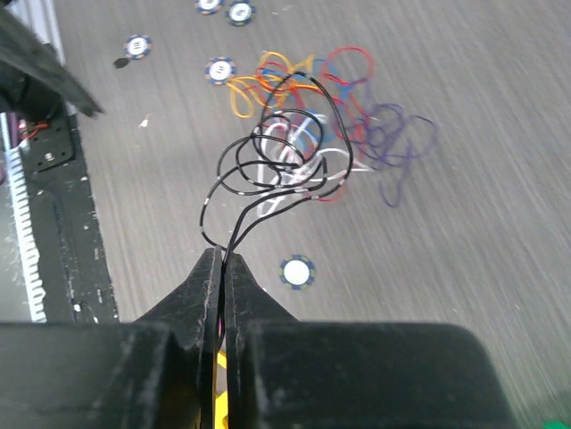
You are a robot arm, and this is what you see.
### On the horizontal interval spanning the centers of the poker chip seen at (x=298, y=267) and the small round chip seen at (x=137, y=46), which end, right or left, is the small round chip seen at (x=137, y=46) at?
Left.

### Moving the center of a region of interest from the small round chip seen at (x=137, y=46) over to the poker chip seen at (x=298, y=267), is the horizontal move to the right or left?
Right.

